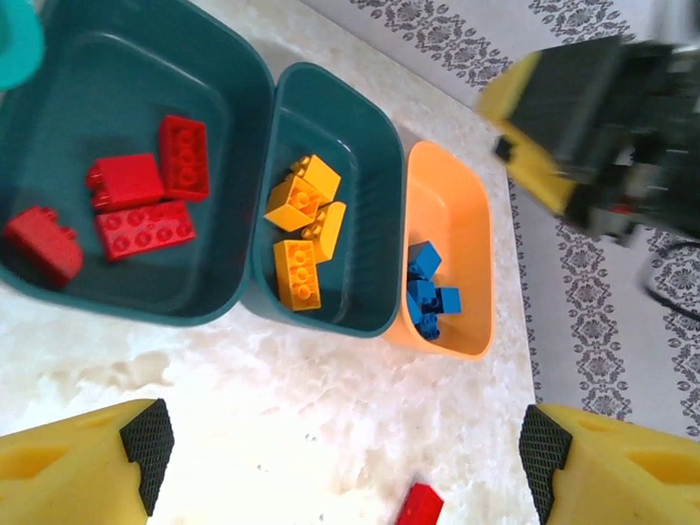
If depth is the z coordinate along the optical axis, pointing away from the lens, is the depth of the red lego brick located at (47,245) higher than that of the orange lego located at (295,261)?
No.
Would a person facing the camera see the orange lego located at (295,261) to the right of the red lego brick located at (47,245)?
No.
From the camera's view, does putting your hand on the right side of the orange lego located at (295,261) and pushing move the orange lego located at (295,261) toward the red lego brick located at (47,245)?
Yes.
With equal real widths, which would appear wider in the image: the red lego brick located at (47,245) or the orange lego located at (295,261)?
The red lego brick.
